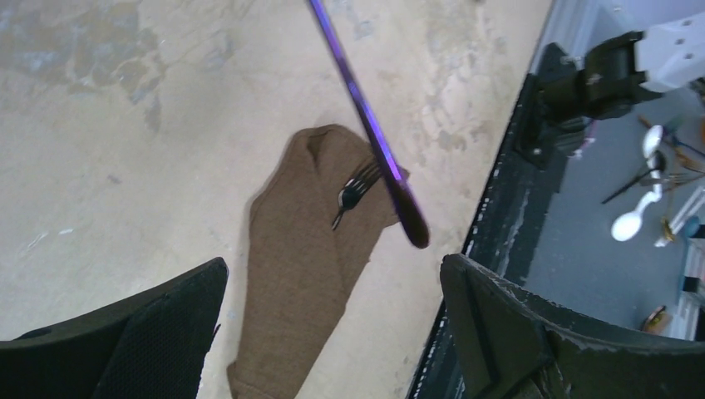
How far should the end effector advance along its axis to be level with the dark fork at 368,174? Reply in plain English. Answer: Moving straight along its axis, the tool tip reaches the level of the dark fork at 368,174 after 19.0 cm.
What distance separates the brown napkin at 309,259 from the camera? Reply in plain English. Answer: The z-distance from the camera to the brown napkin is 33.4 cm.
Is the dark fork at 368,174 left or right of the robot hand? Reply in plain English. Answer: Relative to the end effector, the dark fork at 368,174 falls on the right.
Operator question: is the brown napkin to the gripper's left in this view? Yes or no? Answer: yes
